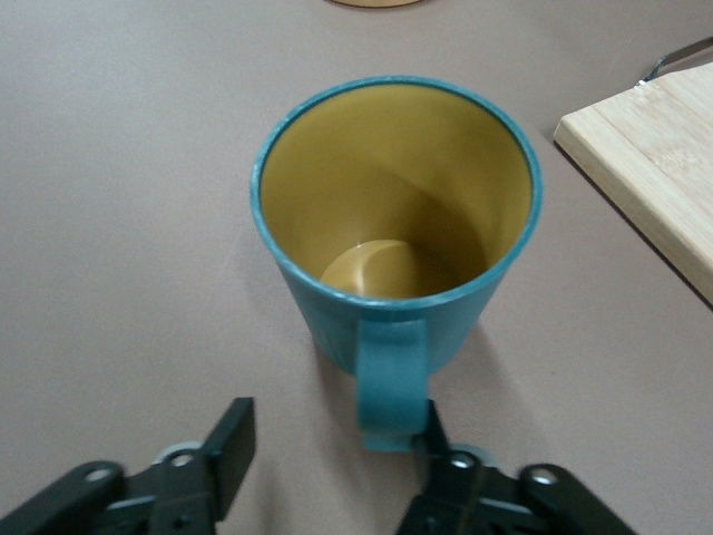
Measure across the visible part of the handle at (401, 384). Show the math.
Actual span ≈ 1.8 cm
Opposite edges: (356, 386), (427, 384)
Span in pixels = √((427 - 356)² + (386 - 384)²) = 71 px
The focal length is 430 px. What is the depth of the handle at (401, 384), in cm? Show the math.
Depth = focal length × actual span / span in pixels = 430 × 1.8 / 71 = 10.9 cm
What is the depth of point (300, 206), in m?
0.160
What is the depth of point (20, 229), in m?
0.240
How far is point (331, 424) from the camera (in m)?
0.183
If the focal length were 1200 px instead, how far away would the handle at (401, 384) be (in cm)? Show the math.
Depth = focal length × actual span / span in pixels = 1200 × 1.8 / 71 = 30.4 cm
